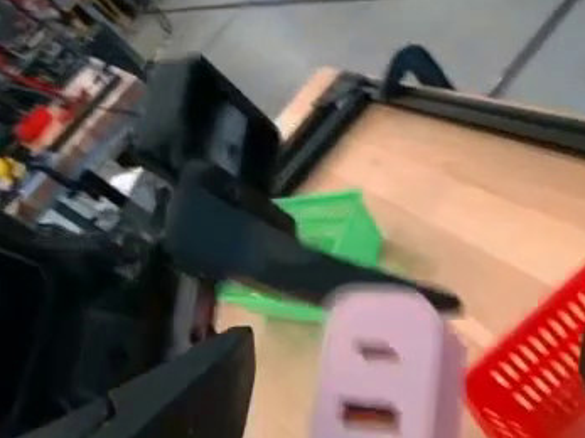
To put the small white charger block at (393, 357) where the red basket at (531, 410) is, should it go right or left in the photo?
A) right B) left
A
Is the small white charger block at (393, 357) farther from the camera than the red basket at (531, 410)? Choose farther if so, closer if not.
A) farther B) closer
B
